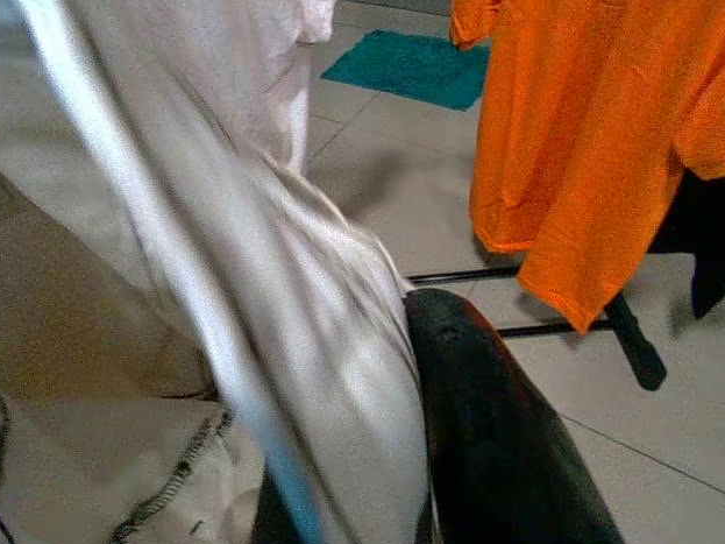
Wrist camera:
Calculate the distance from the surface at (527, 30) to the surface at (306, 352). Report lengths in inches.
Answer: 22.2 inches.
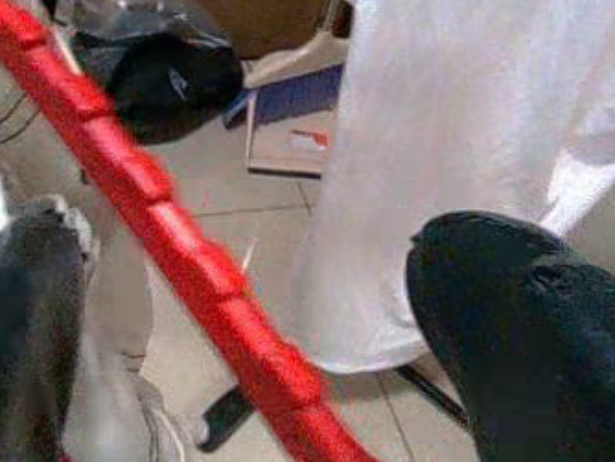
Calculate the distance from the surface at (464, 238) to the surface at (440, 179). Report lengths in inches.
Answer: 23.3 inches.
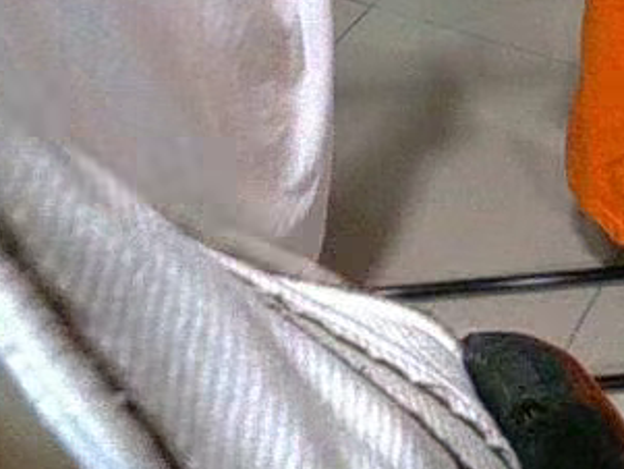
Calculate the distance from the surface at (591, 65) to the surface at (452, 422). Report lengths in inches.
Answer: 25.3 inches.
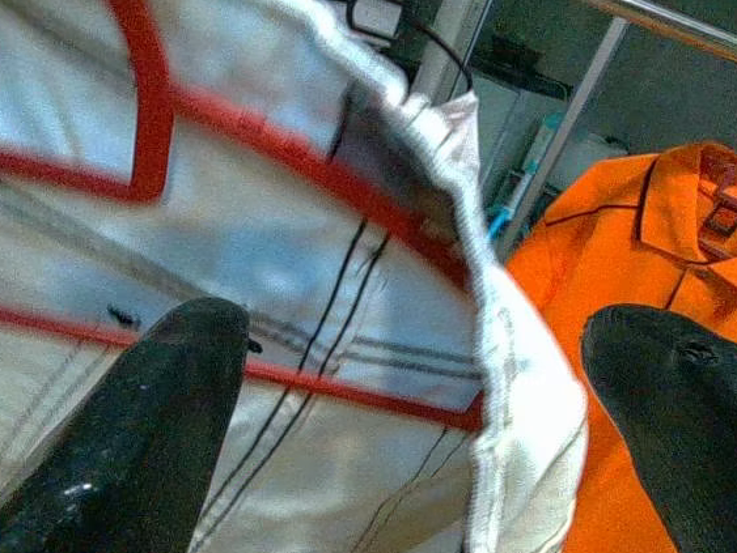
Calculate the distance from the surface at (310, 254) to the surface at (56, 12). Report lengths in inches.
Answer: 3.1 inches.
